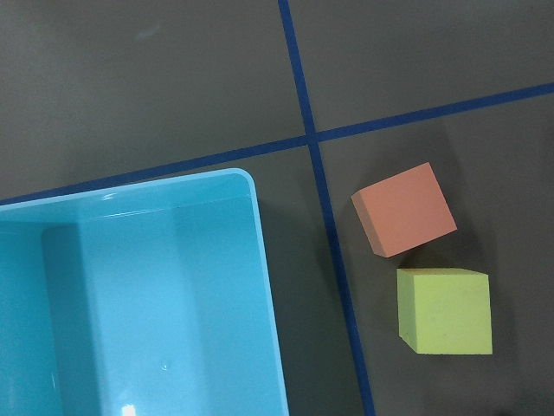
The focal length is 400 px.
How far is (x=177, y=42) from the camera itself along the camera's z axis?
41.4cm

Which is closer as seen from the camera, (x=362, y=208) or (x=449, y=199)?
(x=362, y=208)

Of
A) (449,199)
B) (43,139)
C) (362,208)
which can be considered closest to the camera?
(362,208)

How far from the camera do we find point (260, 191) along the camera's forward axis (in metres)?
0.403

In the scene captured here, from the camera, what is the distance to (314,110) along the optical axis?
0.403 meters

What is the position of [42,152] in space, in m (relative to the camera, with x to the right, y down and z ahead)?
(-0.244, -0.059, 0.418)

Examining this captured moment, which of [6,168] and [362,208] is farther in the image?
[6,168]

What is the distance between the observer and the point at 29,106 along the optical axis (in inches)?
16.56

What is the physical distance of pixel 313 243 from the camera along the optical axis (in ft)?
1.303

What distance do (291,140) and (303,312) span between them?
170 mm

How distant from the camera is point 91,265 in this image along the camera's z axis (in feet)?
1.336

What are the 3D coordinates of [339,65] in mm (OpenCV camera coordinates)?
(63, -145, 403)

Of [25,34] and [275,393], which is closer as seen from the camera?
[275,393]

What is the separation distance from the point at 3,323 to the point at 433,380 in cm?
39.9

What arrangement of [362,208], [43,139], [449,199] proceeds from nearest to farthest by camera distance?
[362,208]
[449,199]
[43,139]

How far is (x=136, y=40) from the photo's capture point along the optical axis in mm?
417

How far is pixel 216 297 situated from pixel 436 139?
26.7cm

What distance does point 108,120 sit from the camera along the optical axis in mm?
415

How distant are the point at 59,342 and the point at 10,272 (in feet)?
0.289

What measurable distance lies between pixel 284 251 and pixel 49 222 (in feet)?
0.747

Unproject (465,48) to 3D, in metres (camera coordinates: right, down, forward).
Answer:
(0.186, -0.159, 0.397)

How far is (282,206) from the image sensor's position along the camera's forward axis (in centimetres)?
40.1

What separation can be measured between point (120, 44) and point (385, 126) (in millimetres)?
285
